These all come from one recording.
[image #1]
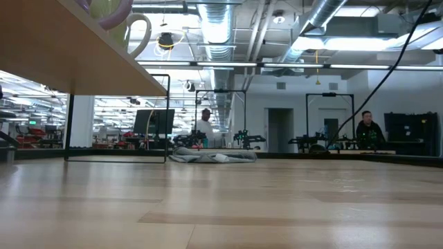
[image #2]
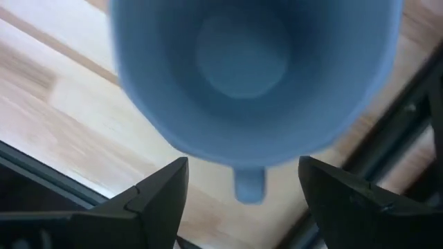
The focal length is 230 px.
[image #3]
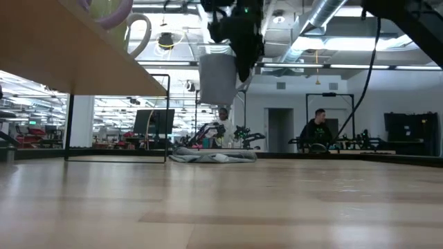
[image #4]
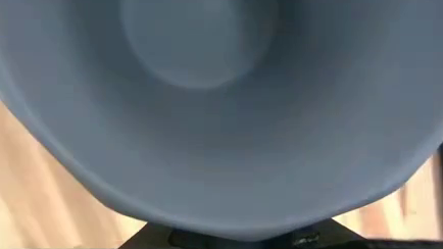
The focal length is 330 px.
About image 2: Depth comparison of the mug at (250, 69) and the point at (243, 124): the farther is the mug at (250, 69).
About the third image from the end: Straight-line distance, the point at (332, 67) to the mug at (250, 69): seven centimetres.
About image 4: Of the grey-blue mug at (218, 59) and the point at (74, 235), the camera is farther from the point at (74, 235).
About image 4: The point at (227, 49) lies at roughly fifteen centimetres from the camera.
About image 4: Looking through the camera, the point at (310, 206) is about seven centimetres away.
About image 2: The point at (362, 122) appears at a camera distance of seventeen centimetres.
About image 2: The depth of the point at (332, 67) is nine centimetres.
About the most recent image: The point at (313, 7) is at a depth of twelve centimetres.
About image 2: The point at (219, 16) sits fifteen centimetres from the camera.
